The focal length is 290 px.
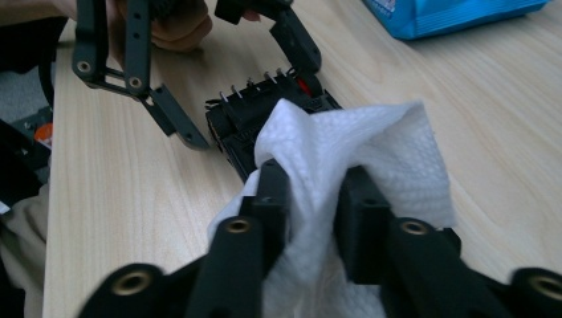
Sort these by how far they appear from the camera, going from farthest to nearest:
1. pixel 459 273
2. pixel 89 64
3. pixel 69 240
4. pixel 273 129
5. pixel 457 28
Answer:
pixel 457 28
pixel 69 240
pixel 89 64
pixel 273 129
pixel 459 273

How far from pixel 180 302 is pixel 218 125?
4.78 inches

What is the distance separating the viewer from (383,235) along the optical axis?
7.0 centimetres

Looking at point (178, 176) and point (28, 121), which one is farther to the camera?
point (28, 121)

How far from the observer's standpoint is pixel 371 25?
242 millimetres

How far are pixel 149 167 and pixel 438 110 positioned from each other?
0.634ft

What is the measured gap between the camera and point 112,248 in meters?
0.162

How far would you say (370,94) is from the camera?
0.201m

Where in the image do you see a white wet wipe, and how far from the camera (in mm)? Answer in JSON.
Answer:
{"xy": [314, 154], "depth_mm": 90}

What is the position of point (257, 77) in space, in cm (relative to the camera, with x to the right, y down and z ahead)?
(-1.8, -6.3, 22.4)

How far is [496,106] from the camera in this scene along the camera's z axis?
183 millimetres

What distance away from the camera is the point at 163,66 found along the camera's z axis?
0.245 metres

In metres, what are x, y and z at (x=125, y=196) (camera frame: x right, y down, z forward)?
(-0.098, 0.024, 0.180)

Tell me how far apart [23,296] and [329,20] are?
343mm

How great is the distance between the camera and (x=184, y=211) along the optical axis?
0.556 feet

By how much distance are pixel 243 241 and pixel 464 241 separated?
0.131m

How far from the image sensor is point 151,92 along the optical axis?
5.79 inches

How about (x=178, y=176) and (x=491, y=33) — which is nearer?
(x=178, y=176)
